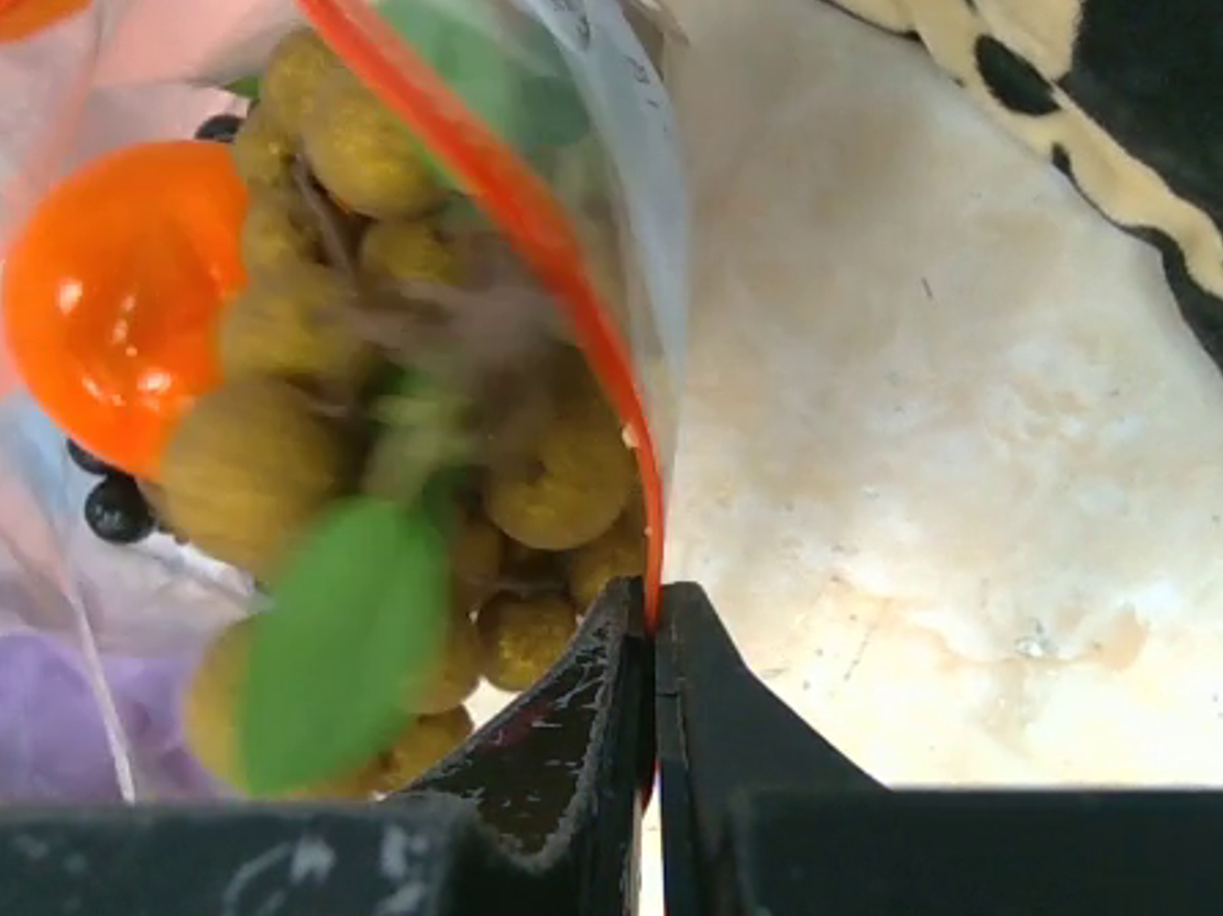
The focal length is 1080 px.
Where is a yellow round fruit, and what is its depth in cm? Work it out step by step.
Position in the image: (256, 464)
Endpoints: (190, 539), (309, 399)
Apparent size = sqrt((309 - 190)^2 + (539 - 399)^2) = 184 px
True size ≈ 2.7 cm
Depth = focal length * true size / apparent size = 1080 * 2.7 / 184 = 15.8 cm
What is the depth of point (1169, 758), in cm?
32.8
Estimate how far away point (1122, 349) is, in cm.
33.2
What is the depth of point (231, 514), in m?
0.150
